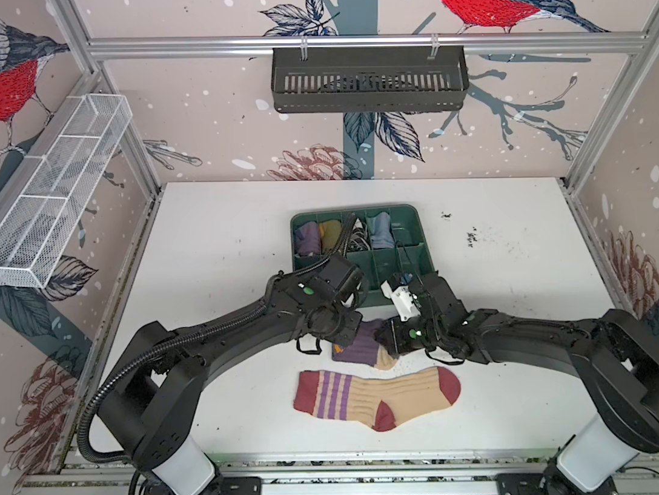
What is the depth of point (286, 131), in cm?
114.6
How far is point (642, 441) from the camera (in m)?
0.46
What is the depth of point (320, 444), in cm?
81.9
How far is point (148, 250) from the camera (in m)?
1.10
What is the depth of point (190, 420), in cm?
46.5
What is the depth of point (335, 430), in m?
0.82
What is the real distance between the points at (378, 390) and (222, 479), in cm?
32.4
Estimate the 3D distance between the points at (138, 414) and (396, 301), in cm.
50.4
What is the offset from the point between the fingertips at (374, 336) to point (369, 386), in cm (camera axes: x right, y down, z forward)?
-1.2, 8.7, -3.6
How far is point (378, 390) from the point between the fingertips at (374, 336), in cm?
10.3
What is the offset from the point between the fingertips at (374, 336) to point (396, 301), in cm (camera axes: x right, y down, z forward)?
3.9, -8.2, -5.7
